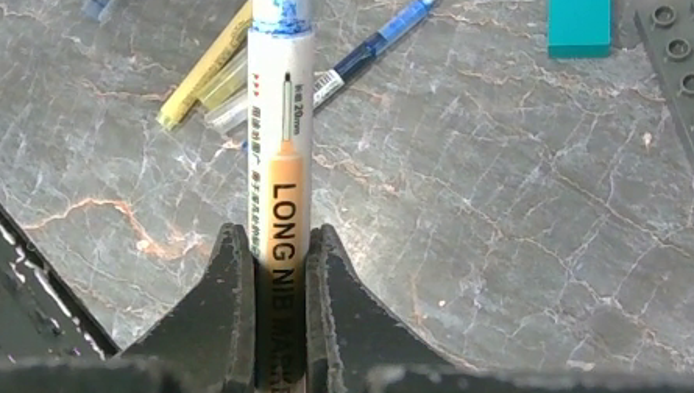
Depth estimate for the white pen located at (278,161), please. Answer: 11.3 centimetres
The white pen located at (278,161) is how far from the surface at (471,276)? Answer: 19.1 centimetres
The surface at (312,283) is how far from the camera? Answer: 11.0 centimetres
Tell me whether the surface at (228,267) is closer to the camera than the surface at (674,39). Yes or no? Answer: Yes
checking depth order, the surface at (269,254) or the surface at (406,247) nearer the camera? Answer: The surface at (269,254)
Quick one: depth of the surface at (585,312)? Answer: 27.5 centimetres
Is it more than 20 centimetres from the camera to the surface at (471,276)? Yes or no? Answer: Yes
